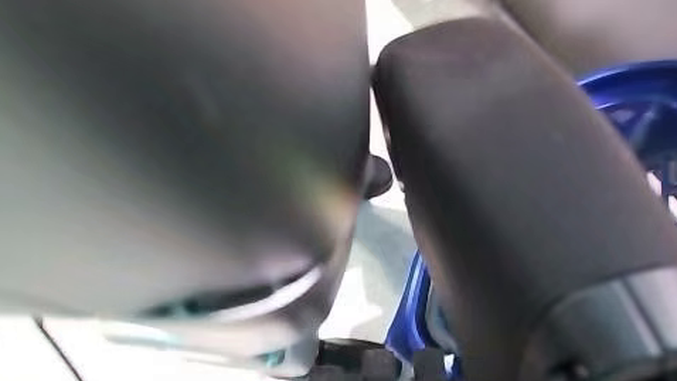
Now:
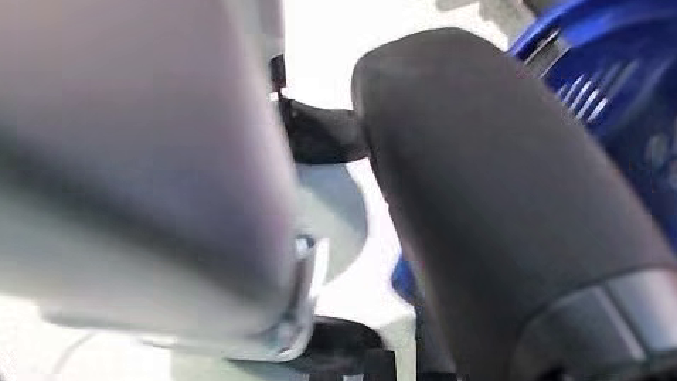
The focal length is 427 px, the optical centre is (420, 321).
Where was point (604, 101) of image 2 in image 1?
hidden
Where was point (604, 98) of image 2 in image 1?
hidden
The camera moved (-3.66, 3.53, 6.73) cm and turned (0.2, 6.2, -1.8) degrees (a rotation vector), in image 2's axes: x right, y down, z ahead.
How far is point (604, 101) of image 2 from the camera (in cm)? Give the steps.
In image 1: hidden, so can't triangulate
Depth by eye ≈ 31.4 cm
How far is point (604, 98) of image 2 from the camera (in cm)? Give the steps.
In image 1: hidden, so can't triangulate
Depth by eye ≈ 31.2 cm
